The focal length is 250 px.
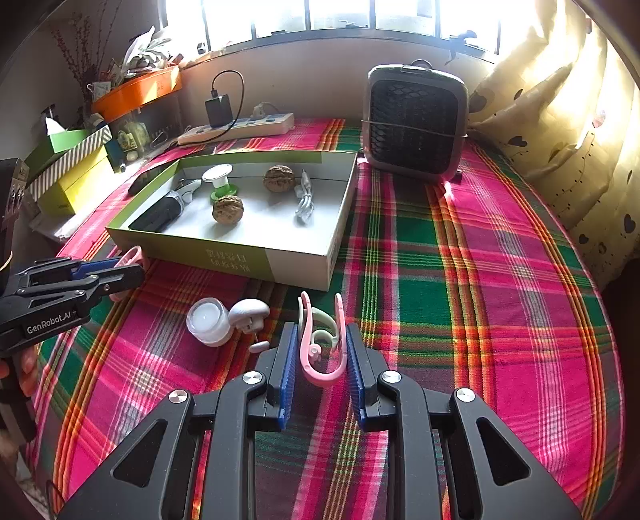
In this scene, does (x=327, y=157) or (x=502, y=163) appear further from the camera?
(x=502, y=163)

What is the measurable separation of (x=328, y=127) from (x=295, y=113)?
0.493 feet

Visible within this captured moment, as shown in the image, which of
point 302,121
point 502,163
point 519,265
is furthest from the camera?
point 302,121

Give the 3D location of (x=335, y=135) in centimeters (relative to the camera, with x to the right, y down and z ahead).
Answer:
(3.1, -22.9, 38.3)

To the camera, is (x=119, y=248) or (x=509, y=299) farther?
(x=119, y=248)

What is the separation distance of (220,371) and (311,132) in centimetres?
41.4

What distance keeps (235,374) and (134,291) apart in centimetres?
13.2

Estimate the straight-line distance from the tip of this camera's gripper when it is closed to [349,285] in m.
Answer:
0.051

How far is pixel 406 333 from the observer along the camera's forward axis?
142 mm

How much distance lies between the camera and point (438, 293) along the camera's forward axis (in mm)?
159

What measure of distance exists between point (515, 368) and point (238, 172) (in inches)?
13.20

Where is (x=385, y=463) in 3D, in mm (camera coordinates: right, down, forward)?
(34, 99, 93)

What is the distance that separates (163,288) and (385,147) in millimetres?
265

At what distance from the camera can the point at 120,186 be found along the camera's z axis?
35.8 centimetres

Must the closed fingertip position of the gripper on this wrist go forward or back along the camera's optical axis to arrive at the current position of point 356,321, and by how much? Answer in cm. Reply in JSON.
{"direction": "forward", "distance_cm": 2.1}

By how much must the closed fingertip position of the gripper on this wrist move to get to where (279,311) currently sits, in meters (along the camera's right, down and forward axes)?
(-0.026, -0.009, 0.030)

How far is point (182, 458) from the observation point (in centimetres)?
4.5

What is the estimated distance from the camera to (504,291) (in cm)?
15.4

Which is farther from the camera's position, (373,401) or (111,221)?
(111,221)

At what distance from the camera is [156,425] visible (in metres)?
0.051

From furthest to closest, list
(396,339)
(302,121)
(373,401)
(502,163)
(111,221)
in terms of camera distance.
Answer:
1. (302,121)
2. (502,163)
3. (111,221)
4. (396,339)
5. (373,401)

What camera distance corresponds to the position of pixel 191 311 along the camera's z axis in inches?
5.53

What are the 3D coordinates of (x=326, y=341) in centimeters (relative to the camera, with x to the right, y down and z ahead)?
(0.4, 3.5, 11.7)

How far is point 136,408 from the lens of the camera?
110mm

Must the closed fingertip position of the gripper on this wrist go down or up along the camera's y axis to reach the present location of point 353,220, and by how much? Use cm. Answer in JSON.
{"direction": "up", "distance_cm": 8.0}

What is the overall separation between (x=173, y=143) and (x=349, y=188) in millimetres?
554

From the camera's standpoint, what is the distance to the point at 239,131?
1.336 ft
